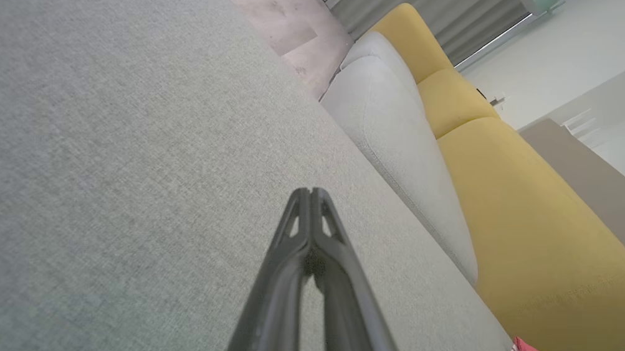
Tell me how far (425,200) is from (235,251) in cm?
62.7

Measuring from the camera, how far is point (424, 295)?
324 millimetres

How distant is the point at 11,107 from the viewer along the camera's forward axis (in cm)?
12.3

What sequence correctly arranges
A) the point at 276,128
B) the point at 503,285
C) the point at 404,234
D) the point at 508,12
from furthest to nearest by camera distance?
the point at 508,12 > the point at 503,285 > the point at 404,234 > the point at 276,128

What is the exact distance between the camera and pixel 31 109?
129 mm

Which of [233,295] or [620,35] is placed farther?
[620,35]

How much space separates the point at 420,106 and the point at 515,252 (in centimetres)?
114.4

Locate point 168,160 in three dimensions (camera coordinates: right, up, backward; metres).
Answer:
(-0.081, 0.008, -0.169)

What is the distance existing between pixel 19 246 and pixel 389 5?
12.264ft

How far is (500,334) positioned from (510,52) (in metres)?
2.97

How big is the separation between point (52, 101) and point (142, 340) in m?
0.12

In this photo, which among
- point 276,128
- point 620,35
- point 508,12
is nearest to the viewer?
point 276,128

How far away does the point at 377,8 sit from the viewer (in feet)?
10.66

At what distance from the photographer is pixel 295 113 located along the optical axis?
1.060 feet

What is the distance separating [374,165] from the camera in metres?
0.66

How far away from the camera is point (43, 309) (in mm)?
103

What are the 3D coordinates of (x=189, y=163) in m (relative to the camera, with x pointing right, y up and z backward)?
(-0.073, 0.007, -0.179)

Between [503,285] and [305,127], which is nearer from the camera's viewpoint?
[305,127]

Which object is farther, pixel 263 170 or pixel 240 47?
pixel 240 47

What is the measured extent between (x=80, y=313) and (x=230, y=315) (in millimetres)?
65

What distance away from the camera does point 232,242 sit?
175mm

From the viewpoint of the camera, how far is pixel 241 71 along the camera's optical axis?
0.918 ft

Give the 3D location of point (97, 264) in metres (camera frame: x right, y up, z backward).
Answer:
(-0.088, -0.037, -0.121)
